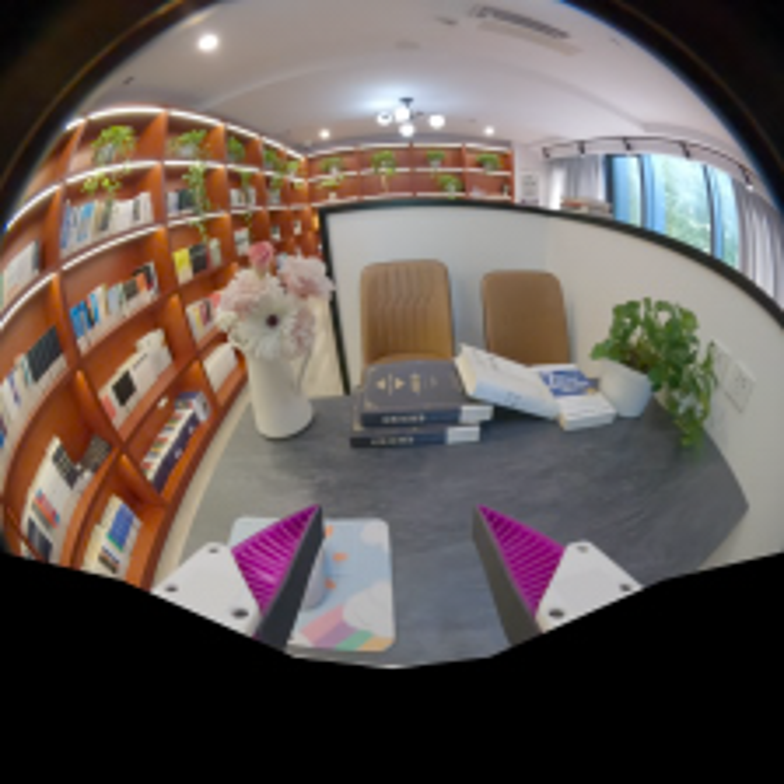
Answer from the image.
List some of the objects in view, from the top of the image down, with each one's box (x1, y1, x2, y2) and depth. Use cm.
1. green potted plant: [371, 150, 396, 189], 353.9 cm
2. green potted plant: [476, 154, 500, 172], 344.9 cm
3. grey curtain: [550, 154, 606, 210], 256.9 cm
4. green potted plant: [318, 158, 343, 175], 355.0 cm
5. green potted plant: [438, 175, 462, 196], 368.3 cm
6. brown chair: [360, 259, 455, 368], 135.1 cm
7. brown chair: [483, 270, 570, 364], 112.5 cm
8. white book: [455, 343, 560, 420], 54.1 cm
9. white flower vase: [245, 354, 312, 438], 56.4 cm
10. dark hardcover book: [360, 360, 494, 427], 57.8 cm
11. white plant pot: [598, 360, 651, 416], 51.4 cm
12. dark hardcover book: [350, 406, 480, 448], 54.4 cm

